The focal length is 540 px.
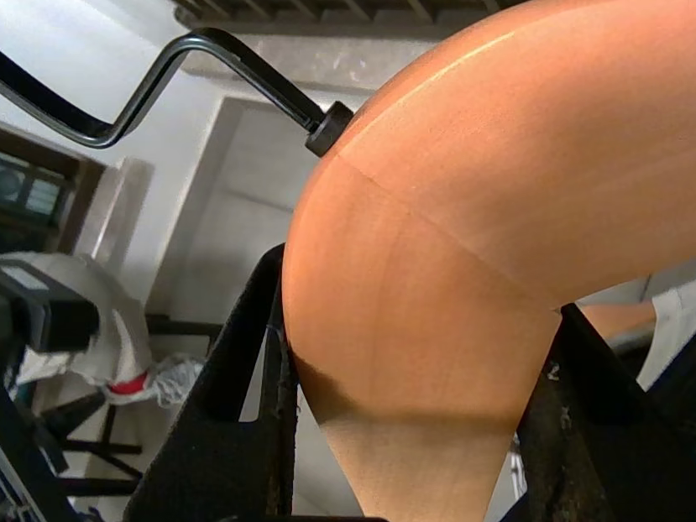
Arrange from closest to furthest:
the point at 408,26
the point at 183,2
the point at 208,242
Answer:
the point at 408,26 → the point at 183,2 → the point at 208,242

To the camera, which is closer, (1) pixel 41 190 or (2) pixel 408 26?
(2) pixel 408 26

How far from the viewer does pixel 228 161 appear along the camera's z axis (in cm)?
160.2

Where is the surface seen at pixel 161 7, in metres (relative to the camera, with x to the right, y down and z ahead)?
(-0.415, -0.566, 1.234)

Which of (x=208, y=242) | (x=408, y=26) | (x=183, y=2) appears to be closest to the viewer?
(x=408, y=26)

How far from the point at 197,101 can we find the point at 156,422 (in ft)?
2.96

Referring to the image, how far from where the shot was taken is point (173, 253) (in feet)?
5.22

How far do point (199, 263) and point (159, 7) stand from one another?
2.268 ft

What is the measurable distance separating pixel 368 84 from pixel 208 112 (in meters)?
0.68

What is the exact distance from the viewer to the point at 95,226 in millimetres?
1397

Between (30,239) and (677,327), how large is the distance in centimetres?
140.9

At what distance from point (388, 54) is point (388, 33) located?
1.43 inches

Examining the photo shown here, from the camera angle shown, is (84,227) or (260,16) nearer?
(260,16)

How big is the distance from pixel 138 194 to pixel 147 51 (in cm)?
35.4

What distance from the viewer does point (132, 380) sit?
41.77 inches

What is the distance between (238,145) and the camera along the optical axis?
158.4 centimetres

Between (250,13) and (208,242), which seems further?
(208,242)

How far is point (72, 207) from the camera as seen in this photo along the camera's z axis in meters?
1.38

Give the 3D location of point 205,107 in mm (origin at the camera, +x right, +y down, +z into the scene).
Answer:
(-389, -420, 1508)

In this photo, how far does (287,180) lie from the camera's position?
57.64 inches

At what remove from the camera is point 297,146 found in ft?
4.77

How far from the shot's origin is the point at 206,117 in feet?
5.00

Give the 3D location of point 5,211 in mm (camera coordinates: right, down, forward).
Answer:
(-822, -118, 1318)
